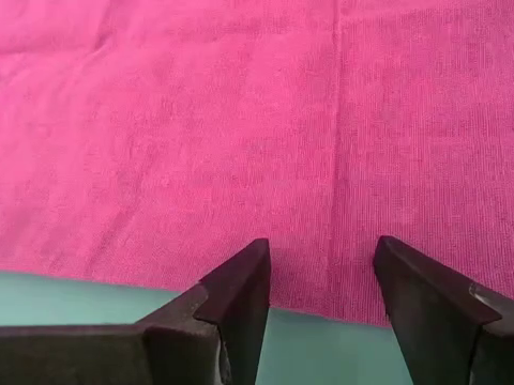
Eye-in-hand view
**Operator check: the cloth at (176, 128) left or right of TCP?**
left

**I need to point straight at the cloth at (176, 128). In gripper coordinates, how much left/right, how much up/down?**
Left 6.0 cm; up 3.1 cm.

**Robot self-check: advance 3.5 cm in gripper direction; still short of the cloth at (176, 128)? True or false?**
True.

